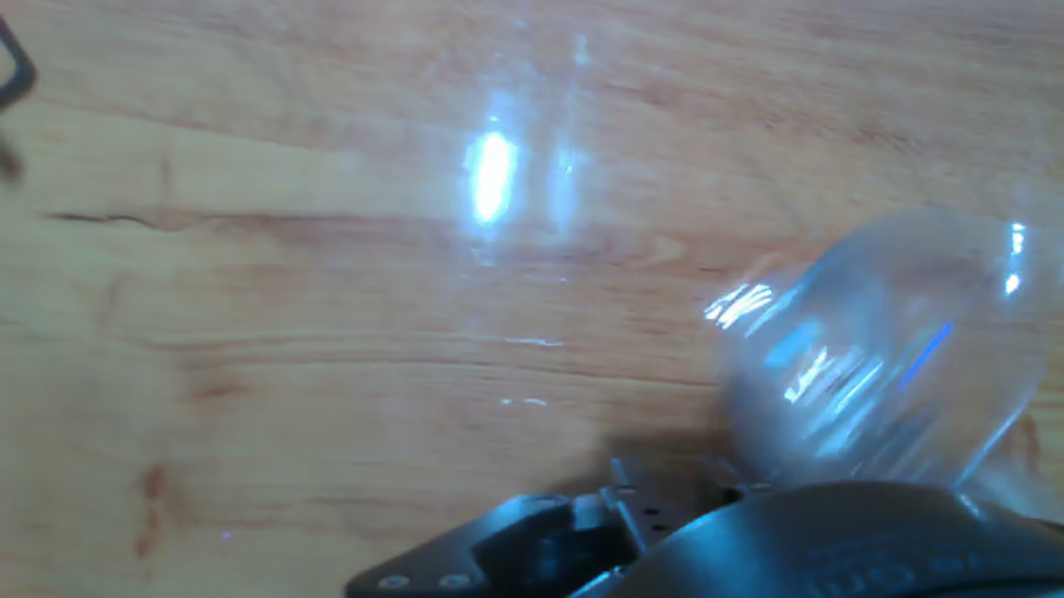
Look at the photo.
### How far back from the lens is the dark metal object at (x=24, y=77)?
Roughly 40.1 centimetres.

